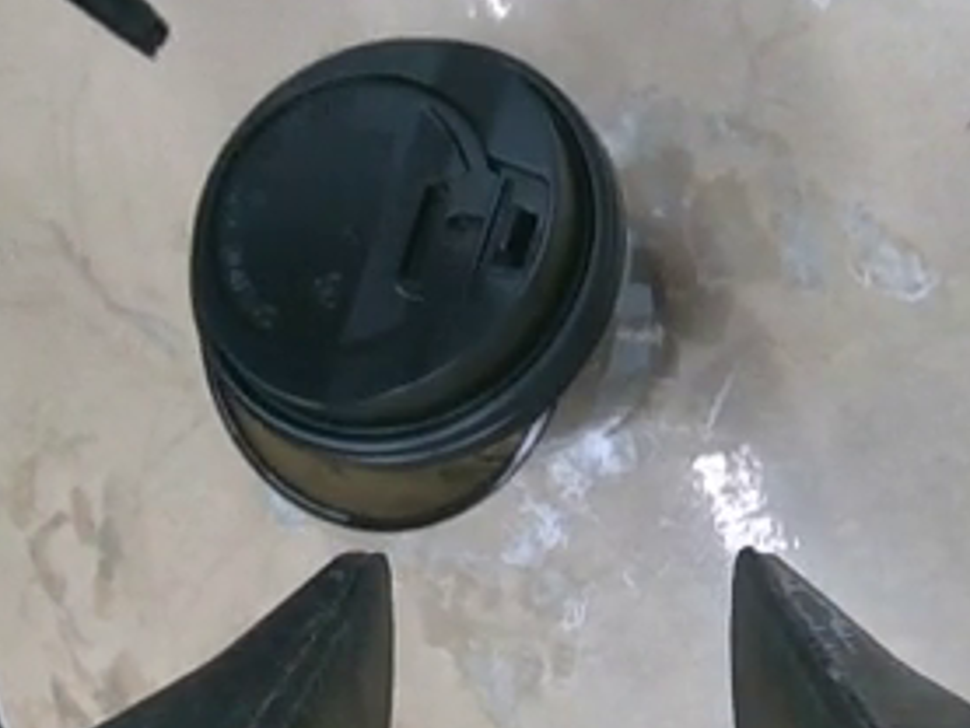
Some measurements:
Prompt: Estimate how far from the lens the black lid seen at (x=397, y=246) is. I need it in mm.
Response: 263 millimeters

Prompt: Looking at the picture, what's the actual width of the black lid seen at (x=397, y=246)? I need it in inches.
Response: 3.3 inches

